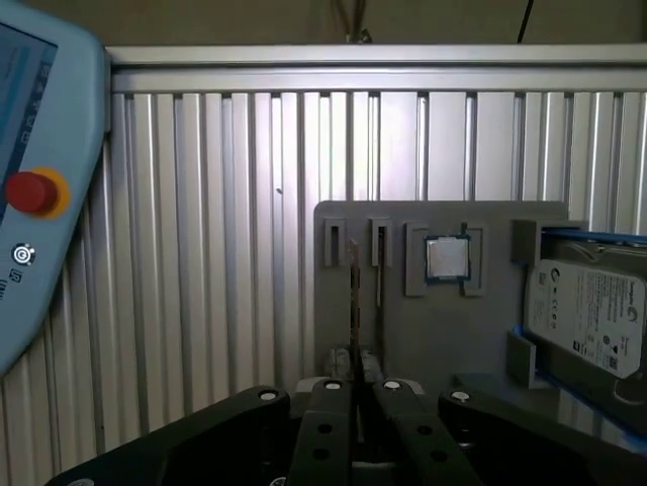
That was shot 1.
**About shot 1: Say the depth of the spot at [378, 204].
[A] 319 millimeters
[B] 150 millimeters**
A

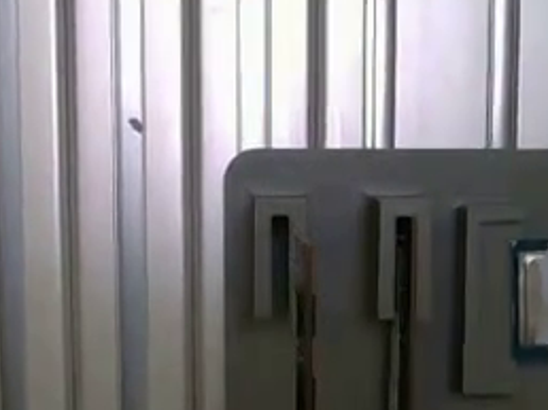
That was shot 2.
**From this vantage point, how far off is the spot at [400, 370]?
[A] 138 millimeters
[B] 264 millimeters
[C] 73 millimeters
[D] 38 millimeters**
B

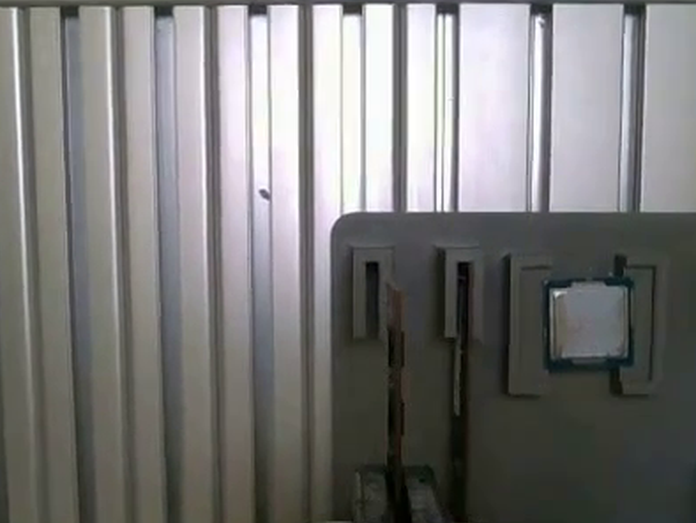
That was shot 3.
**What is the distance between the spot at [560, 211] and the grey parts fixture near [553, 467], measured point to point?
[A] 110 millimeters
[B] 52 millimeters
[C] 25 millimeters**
A

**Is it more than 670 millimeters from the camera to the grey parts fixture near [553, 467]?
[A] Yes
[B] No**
B

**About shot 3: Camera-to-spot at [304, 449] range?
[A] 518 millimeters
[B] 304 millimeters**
B

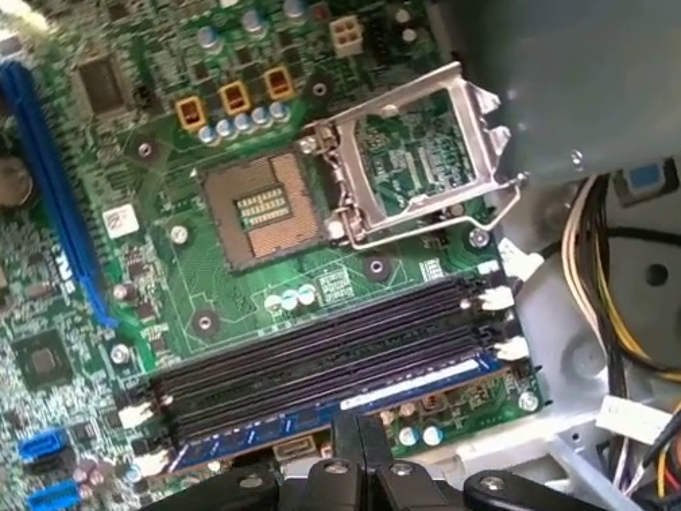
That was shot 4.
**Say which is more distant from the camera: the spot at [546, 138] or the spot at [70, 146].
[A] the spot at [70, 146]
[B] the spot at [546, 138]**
A

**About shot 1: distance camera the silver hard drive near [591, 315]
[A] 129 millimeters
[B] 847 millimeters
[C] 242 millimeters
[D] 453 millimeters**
C

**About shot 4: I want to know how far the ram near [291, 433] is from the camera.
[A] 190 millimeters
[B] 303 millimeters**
A

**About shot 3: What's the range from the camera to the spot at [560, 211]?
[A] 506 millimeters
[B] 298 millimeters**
B

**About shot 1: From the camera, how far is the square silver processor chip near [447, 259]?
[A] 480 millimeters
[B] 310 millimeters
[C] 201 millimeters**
B

